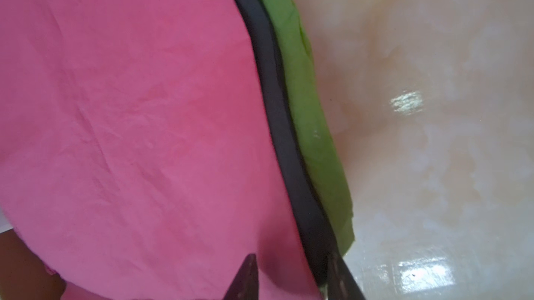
the pink napkin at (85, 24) in-plane gripper correction ... left 0.10m, then up 0.07m
TCP to the pink napkin along tool axis ... 0.06m
